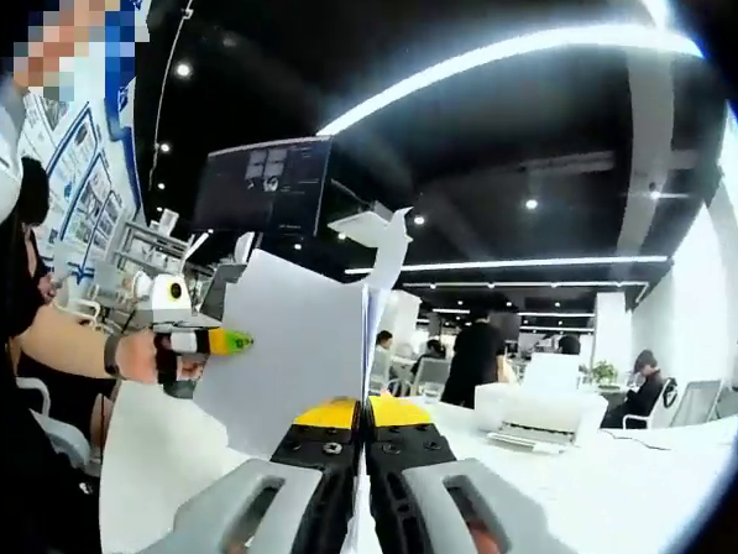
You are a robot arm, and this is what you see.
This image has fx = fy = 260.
Prompt: distance from camera to the surface at column 242, row 72? In m, please. A rough figure will do. Just the number.
Response: 1.7

Prompt: The surface at column 375, row 79 is how far from the camera? In m, please. A rough figure will do. Just the number.
Response: 1.8

Prompt: Distance of the surface at column 381, row 90 relative to the surface at column 417, row 125? In m, please. A rough figure will do. Just the number.
Response: 0.8

Prompt: So which is further, the surface at column 381, row 90 or the surface at column 417, row 125?
Response: surface at column 417, row 125

Prompt: Please verify whether the lens is less than 2 m from the surface at column 270, row 230.
Response: Yes.

Prompt: Pick the farther one: the surface at column 298, row 113 or the surface at column 504, row 197.
Response: surface at column 504, row 197

